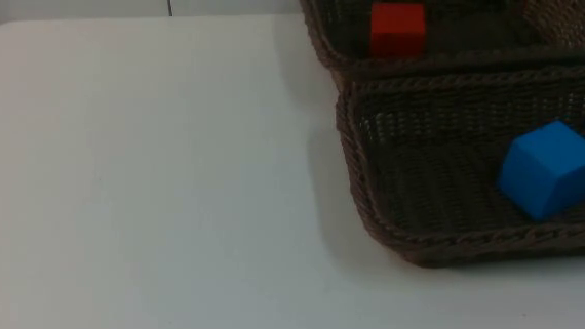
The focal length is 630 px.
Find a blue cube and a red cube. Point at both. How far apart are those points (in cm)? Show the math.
Blue cube: at (542, 173), depth ~ 48.6 cm
Red cube: at (396, 23), depth ~ 60.3 cm
Difference in the image plane ~ 18.1 cm
Depth difference = 60.3 - 48.6 = 11.7 cm
Straight-line distance = sqrt(difference in the image plane**2 + depth difference**2) = sqrt(18.1**2 + 11.7**2) = 21.6 cm
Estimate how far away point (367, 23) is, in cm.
70.0
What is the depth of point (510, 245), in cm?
44.1
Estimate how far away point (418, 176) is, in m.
0.547
